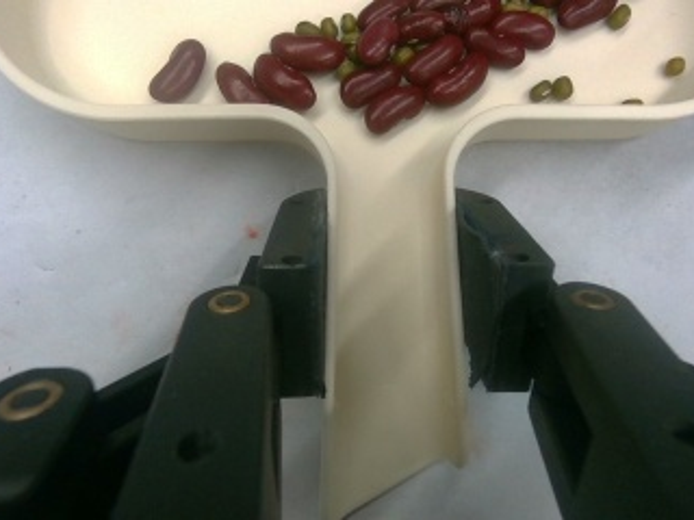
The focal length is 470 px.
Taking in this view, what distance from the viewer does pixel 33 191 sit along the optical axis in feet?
0.410

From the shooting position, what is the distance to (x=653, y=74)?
0.119m

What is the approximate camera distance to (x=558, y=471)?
0.067 meters

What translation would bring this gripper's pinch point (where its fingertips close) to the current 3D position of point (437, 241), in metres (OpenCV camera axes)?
(0.013, 0.000, 0.004)

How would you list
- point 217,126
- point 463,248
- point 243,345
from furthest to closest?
1. point 217,126
2. point 463,248
3. point 243,345

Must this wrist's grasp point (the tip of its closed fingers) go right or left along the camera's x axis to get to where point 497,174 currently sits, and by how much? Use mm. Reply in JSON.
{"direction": "right", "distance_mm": 30}

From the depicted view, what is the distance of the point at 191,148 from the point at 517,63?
3.52 inches

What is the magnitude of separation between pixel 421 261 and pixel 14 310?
0.335 ft

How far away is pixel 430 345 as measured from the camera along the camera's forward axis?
0.107 m

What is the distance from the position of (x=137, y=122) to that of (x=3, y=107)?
0.054 metres

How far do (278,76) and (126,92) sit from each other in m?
0.043

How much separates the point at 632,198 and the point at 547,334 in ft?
0.199

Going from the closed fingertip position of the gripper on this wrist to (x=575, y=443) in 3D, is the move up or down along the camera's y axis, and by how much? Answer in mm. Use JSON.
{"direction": "down", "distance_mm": 31}

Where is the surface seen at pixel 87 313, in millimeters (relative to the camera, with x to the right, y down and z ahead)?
(-65, 13, 120)

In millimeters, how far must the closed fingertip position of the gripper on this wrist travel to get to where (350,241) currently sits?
12

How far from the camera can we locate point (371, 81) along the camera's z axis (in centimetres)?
12.0

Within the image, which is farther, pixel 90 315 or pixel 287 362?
pixel 90 315

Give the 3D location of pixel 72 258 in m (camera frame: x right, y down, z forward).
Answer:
(-0.070, 0.000, 0.122)

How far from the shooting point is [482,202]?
0.099 m

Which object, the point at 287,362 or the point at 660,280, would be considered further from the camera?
the point at 660,280

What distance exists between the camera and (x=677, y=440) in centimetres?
4.8

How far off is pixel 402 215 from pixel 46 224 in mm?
91

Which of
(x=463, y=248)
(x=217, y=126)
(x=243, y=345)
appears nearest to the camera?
(x=243, y=345)

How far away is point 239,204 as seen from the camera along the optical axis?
0.125 m

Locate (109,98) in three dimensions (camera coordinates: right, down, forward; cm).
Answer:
(-6.4, -4.3, 12.8)

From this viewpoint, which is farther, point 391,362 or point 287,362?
point 391,362

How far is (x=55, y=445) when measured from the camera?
0.166 ft
